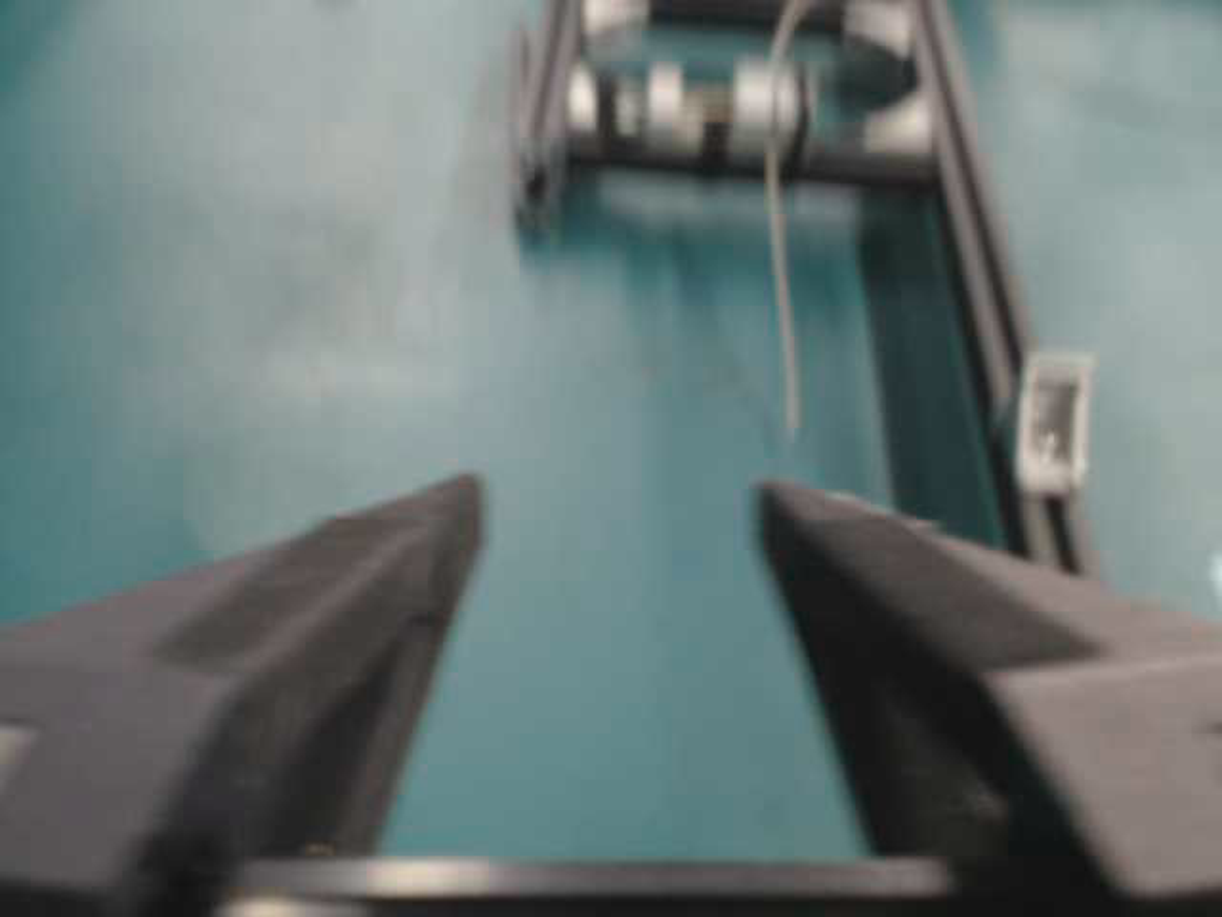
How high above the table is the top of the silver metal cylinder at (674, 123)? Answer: 2.0 inches.
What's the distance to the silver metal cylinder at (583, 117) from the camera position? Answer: 18.7 inches.
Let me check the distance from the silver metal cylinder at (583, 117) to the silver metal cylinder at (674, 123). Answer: 1.5 inches.
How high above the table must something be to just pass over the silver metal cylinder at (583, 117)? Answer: 1.5 inches.
